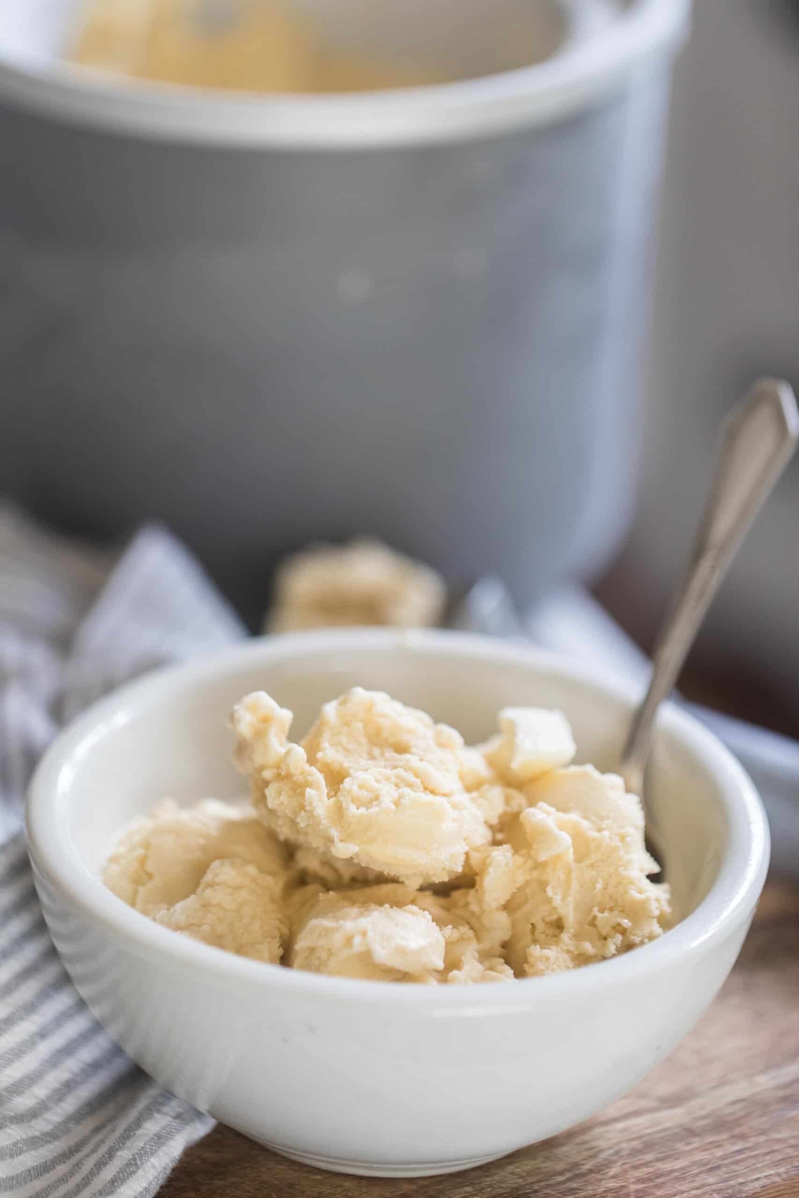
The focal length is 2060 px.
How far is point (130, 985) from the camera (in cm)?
33.9
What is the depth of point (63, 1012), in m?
0.39
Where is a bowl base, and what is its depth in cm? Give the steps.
Position in the image: (377, 1165)
Edge pixels: (251, 1138), (504, 1155)
Apparent size = √((504 − 251)² + (1155 − 1138)²) = 254 px
Actual size ≈ 4.4 cm
Depth = focal length × actual size ÷ apparent size = 2060 × 4.4 ÷ 254 = 35.7 cm
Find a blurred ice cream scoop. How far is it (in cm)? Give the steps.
Position in the image: (354, 588)
Edge pixels: (274, 591), (444, 588)
Apparent size = √((444 − 274)² + (591 − 588)²) = 170 px
Actual size ≈ 4.8 cm
Depth = focal length × actual size ÷ apparent size = 2060 × 4.8 ÷ 170 = 58.2 cm
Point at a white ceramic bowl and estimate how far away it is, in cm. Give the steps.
Position in the image: (387, 1033)
Edge pixels: (40, 877), (735, 955)
Apparent size = √((735 − 40)² + (955 − 877)²) = 699 px
Actual size ≈ 11.6 cm
Depth = focal length × actual size ÷ apparent size = 2060 × 11.6 ÷ 699 = 34.2 cm
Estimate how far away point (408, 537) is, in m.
0.61
